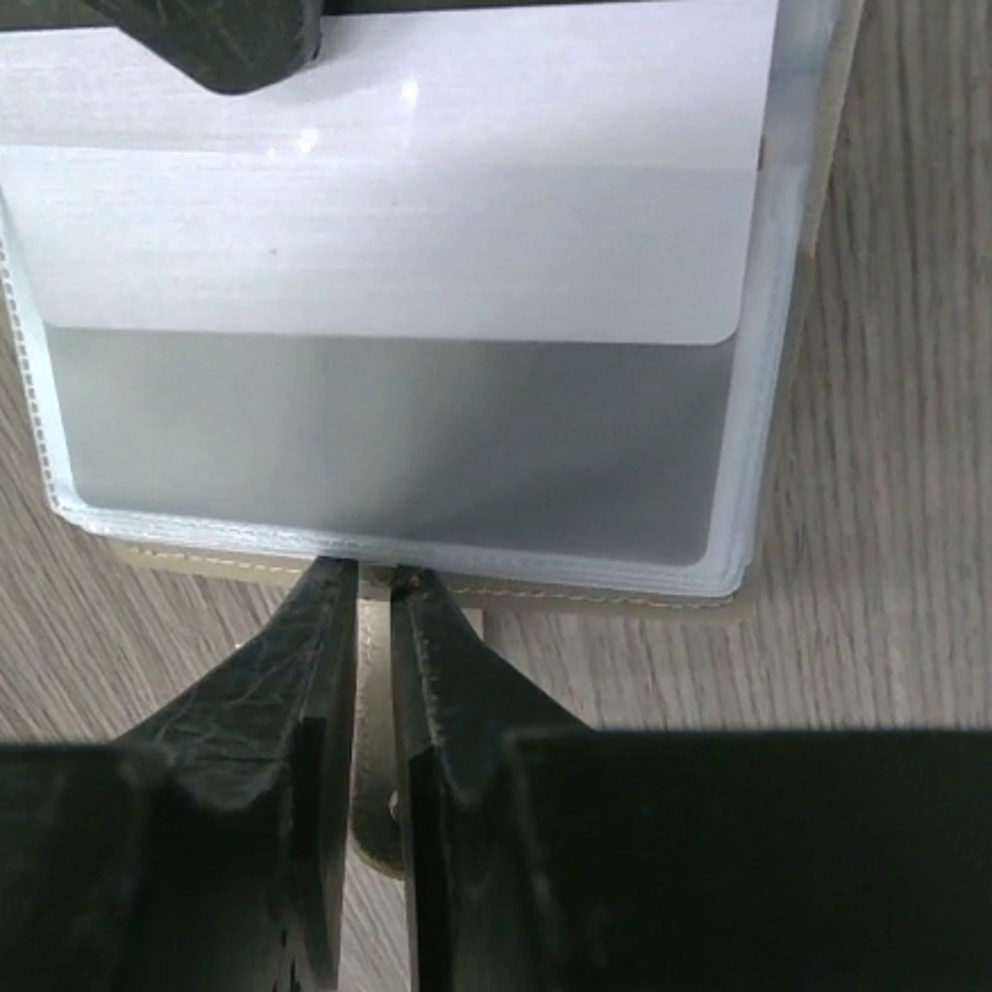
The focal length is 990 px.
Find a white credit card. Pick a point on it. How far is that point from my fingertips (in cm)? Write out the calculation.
Where the fingertips would meet: pixel (370, 579), depth ≈ 14.9 cm
White credit card: pixel (477, 185), depth ≈ 10.4 cm
Forward = object depth - fingertip depth = 10.4 - 14.9 = -4.5 cm
Right of the fingertips ≈ 1.2 cm
Down from the fingertips ≈ -4.7 cm
Total distance = sqrt(forward^2 + right^2 + down^2) = sqrt((-4.5)^2 + 1.2^2 + (-4.7)^2) = 6.6 cm
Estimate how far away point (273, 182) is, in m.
0.11
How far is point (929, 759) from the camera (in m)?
0.03
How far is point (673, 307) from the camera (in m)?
0.11
